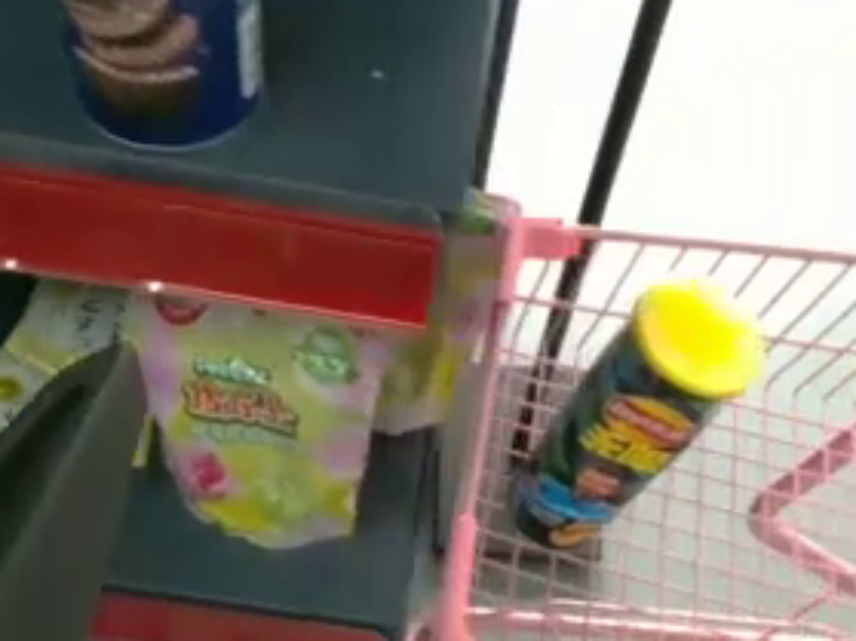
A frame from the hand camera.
What gripper opening do I need for the lid at (701, 338)? Answer in a sentence.
A grasp on the lid at (701, 338) requires a jaw opening of about 6.4cm.
